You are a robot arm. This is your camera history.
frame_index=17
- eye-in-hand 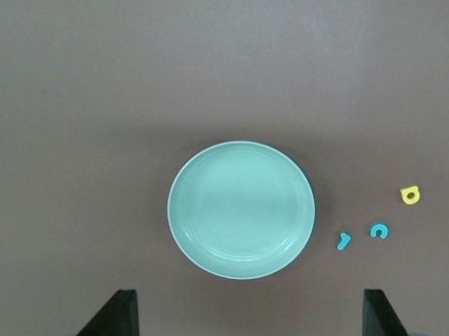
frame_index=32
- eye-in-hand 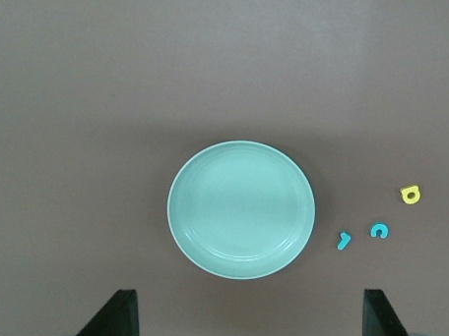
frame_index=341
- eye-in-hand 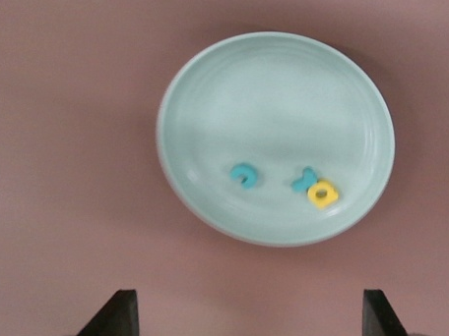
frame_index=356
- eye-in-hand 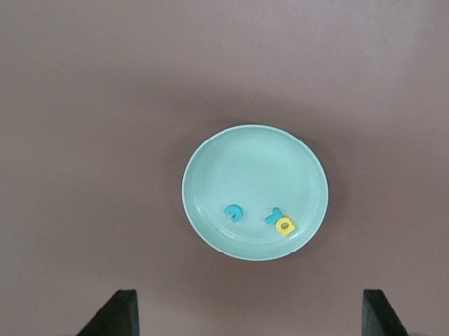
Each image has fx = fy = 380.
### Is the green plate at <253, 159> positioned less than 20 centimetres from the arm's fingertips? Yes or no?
No

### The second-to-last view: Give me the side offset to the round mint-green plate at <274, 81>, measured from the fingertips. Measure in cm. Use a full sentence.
Measured left/right from the fingertips, the round mint-green plate at <274, 81> sits 0.9 centimetres to the right.

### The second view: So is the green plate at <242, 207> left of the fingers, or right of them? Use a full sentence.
Horizontally, the green plate at <242, 207> is offset from the gripper to the left.

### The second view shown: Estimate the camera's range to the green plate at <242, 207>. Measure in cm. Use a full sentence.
The distance between the lens and the green plate at <242, 207> is 53.5 centimetres.

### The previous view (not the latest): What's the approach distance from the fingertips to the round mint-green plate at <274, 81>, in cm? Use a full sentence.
The forward offset of the round mint-green plate at <274, 81> from the gripper's fingertips along the tool axis is 16.3 centimetres.

